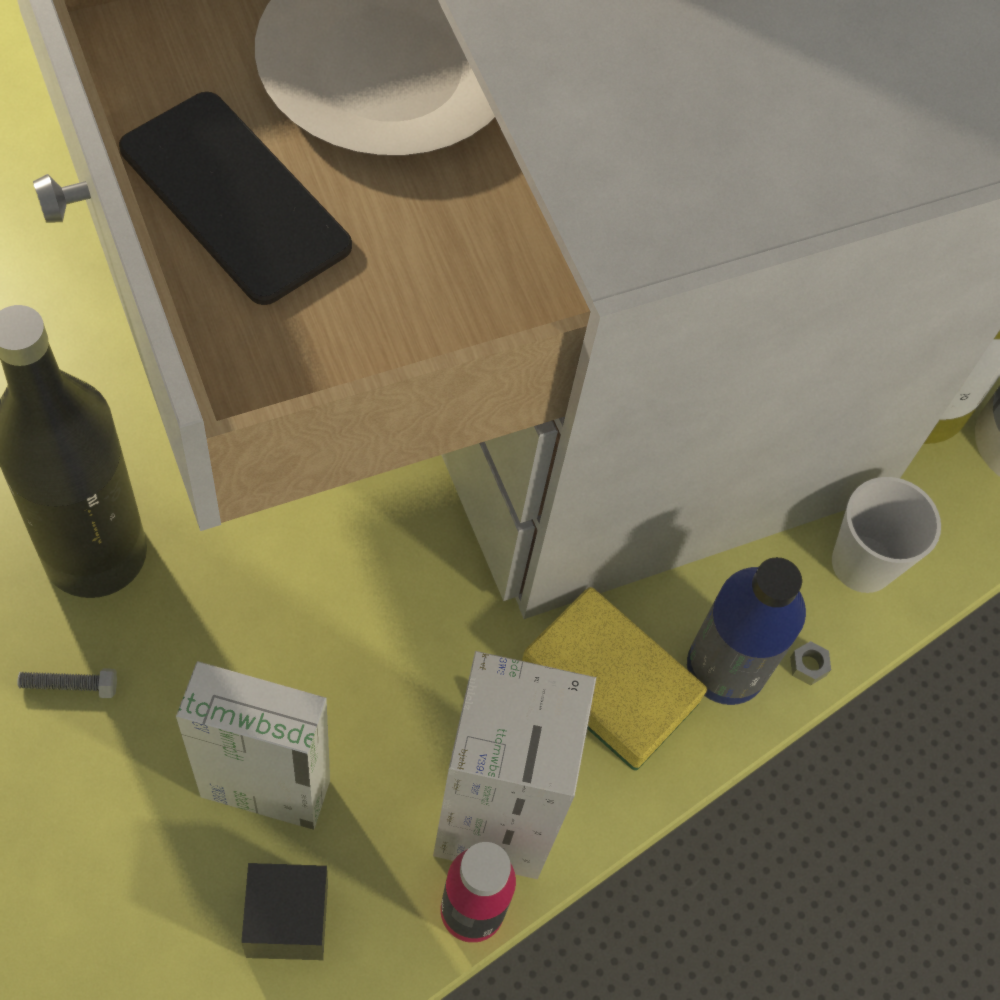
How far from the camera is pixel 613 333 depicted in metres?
0.825

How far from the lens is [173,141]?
38.62 inches

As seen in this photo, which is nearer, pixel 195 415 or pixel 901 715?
pixel 195 415

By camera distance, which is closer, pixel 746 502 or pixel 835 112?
pixel 835 112

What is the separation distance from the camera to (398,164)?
998 millimetres

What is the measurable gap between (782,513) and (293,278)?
43.2 centimetres

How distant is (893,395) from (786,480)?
0.104 metres

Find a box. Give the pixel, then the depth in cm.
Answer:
(514, 760), 90.5 cm

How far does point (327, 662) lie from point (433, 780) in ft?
0.378

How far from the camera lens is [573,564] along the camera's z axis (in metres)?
1.104

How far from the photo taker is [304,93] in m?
1.003

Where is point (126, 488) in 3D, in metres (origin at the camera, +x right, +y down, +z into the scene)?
(-0.251, -0.008, 1.063)

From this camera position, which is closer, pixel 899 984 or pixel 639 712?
pixel 639 712

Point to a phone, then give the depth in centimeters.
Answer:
(235, 197), 96.6 centimeters

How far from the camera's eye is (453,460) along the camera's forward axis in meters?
1.173

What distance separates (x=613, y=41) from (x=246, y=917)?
579 mm

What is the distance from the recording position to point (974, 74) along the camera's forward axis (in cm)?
89.9

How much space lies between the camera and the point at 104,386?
1223mm

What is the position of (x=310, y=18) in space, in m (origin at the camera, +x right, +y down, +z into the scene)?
(-0.124, -0.314, 1.033)
